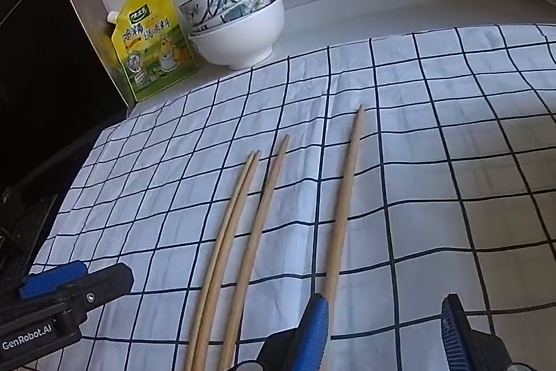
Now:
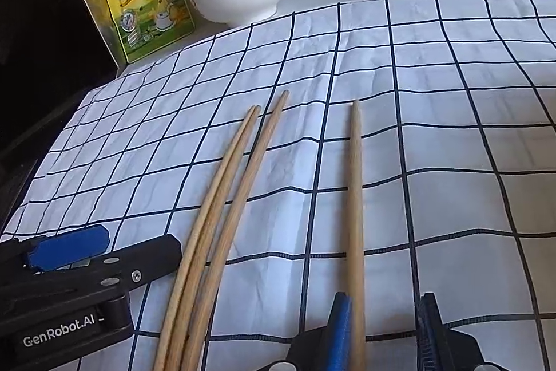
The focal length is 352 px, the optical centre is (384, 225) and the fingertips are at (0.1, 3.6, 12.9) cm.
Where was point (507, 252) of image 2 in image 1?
[466, 264]
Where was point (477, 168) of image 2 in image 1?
[444, 198]
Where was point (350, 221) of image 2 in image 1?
[333, 247]
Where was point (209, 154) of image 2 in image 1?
[225, 193]
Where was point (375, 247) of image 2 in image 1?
[361, 266]
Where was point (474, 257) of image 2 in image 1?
[439, 269]
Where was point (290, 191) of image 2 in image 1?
[296, 224]
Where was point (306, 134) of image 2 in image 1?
[306, 174]
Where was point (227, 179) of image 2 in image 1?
[235, 216]
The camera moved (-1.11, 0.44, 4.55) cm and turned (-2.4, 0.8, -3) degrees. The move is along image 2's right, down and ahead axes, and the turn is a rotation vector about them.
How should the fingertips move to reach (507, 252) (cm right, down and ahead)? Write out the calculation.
In image 1: (466, 264)
Lens distortion: small
Corrected for the turn = (466, 264) rotated by (2.4, -0.8, 3) degrees = (459, 253)
Disparity in x = 459 − 507 = -48 px
Pixels from centre = 459 − 384 = 75 px
Depth = (focal length × move right − pixels from centre × move ahead) / disparity = (352 × (-1.11) − 75 × 4.55) / (-48) = (-390.72 − 341.25) / (-48) = -731.97 / (-48) = 15.2 cm
Right of the camera ≈ 5.6 cm
Down from the camera ≈ 1.2 cm
Offset = (right, down, depth) − fingertips = (5.6, 1.2, 15.2) − (0.1, 3.6, 12.9) = (5.5, -2.4, 2.3) cm
Is that point where the fingertips would close? no
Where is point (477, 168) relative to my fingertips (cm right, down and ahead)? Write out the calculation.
In image 1: (444, 198)
Lens distortion: small
Corrected for the turn = (444, 198) rotated by (2.4, -0.8, 3) degrees = (441, 186)
Disparity in x = 441 − 477 = -36 px
Pixels from centre = 441 − 384 = 57 px
Depth = (focal length × move right − pixels from centre × move ahead) / disparity = (352 × (-1.11) − 57 × 4.55) / (-36) = (-390.72 − 259.35) / (-36) = -650.07 / (-36) = 18.1 cm
Right of the camera = (x − centre x) × depth / focal length = (477 − 384) × 18.1 / 352 = 4.8 cm
Down from the camera = (y − centre y) × depth / focal length = (168 − 225) × 18.1 / 352 = -2.9 cm
Offset = (right, down, depth) − fingertips = (4.8, -2.9, 18.1) − (0.1, 3.6, 12.9) = (4.7, -6.5, 5.2) cm
Is that point where the fingertips would close? no
